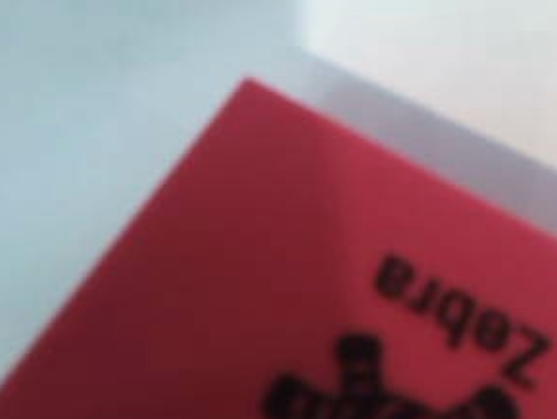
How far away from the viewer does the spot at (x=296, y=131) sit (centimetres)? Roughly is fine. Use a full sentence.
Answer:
Relative to the camera, the spot at (x=296, y=131) sits at a depth of 8 centimetres.
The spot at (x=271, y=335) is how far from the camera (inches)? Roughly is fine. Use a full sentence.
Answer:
Looking through the camera, the spot at (x=271, y=335) is about 3 inches away.
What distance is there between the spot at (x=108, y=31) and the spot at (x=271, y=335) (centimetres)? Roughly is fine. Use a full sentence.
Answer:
A string stretched from the spot at (x=108, y=31) to the spot at (x=271, y=335) would measure 5 centimetres.
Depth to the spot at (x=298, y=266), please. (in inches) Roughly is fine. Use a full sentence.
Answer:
Relative to the camera, the spot at (x=298, y=266) sits at a depth of 3 inches.
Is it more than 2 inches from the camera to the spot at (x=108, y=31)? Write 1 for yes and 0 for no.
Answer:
1
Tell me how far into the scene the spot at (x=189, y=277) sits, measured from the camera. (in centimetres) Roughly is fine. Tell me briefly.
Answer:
The spot at (x=189, y=277) is at a depth of 8 centimetres.
